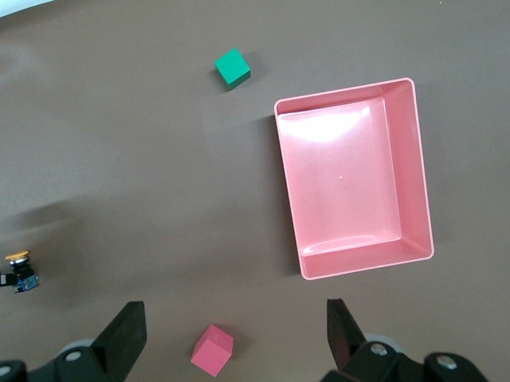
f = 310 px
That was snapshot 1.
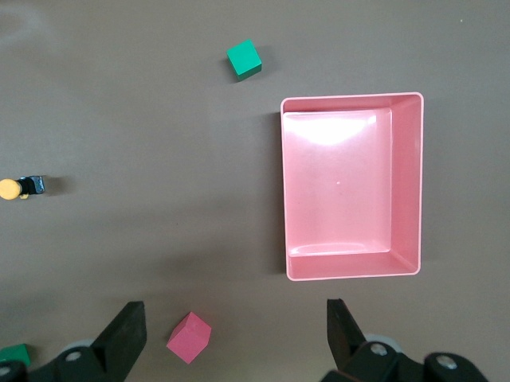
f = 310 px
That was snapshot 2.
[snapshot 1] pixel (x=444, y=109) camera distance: 61.5 cm.
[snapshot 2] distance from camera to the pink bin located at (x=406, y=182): 58.2 cm.
